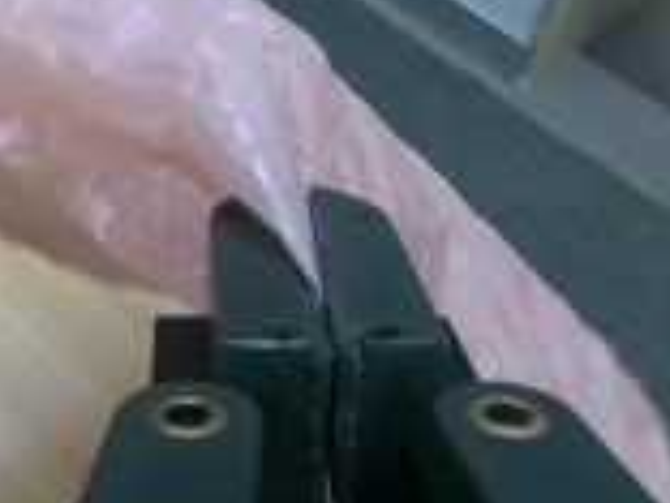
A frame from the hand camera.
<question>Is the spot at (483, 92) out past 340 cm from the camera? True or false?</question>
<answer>false</answer>
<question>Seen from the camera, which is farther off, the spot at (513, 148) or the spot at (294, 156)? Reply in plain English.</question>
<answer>I'd go with the spot at (513, 148).</answer>
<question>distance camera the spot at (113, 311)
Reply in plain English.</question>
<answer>Estimated at 48.6 cm.</answer>
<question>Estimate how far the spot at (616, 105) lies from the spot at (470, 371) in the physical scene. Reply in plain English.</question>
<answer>Roughly 159.7 cm.</answer>
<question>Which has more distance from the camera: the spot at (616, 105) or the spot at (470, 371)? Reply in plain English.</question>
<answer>It's the spot at (616, 105).</answer>
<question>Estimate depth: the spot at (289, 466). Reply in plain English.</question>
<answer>Close to 8.3 cm.</answer>
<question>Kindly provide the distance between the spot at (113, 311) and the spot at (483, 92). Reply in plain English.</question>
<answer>Approximately 117.5 cm.</answer>
